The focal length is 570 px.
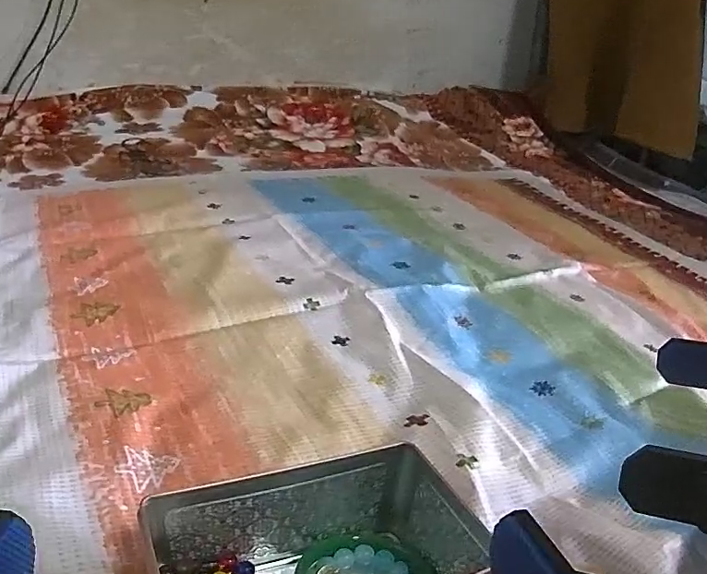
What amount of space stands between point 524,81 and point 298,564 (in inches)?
62.57

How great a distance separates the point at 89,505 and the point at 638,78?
50.92 inches

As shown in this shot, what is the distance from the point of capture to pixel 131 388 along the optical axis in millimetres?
388

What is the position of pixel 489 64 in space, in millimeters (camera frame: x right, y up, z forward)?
(395, 625, 1478)

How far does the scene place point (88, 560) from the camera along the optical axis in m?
0.246

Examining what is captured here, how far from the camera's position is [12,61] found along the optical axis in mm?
917

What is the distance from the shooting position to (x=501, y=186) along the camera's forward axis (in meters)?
1.084

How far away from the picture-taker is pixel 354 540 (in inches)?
11.35

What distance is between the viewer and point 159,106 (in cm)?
103.5

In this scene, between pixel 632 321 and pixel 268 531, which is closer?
pixel 268 531

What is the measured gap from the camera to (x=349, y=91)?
4.225ft

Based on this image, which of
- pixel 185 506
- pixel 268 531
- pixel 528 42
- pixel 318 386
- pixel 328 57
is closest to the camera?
pixel 185 506

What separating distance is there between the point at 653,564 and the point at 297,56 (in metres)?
1.206

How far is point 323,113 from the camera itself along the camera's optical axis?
1141mm

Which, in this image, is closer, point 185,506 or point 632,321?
point 185,506

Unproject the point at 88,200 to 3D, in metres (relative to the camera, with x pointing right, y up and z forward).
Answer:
(-0.352, 0.125, 0.701)

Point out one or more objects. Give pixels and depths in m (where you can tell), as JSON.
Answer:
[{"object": "striped cloth", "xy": [158, 325], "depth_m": 0.470}, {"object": "green bangle", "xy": [365, 572]}]

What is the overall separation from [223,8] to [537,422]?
1052 mm
